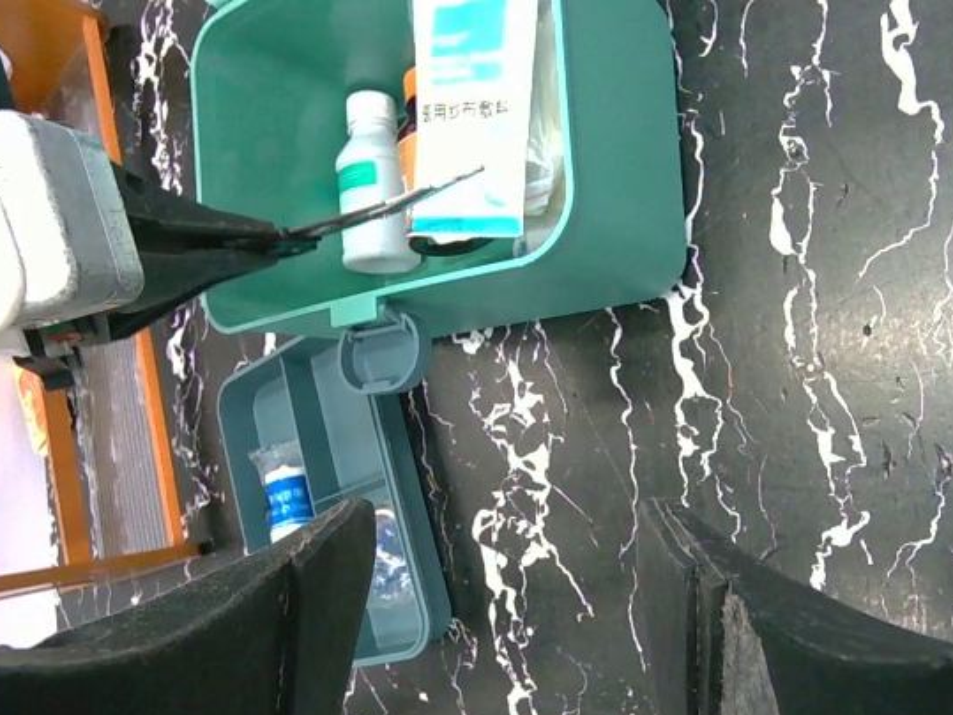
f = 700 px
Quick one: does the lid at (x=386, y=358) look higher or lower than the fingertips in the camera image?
higher

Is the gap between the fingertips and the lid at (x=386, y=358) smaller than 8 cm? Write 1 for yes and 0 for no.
0

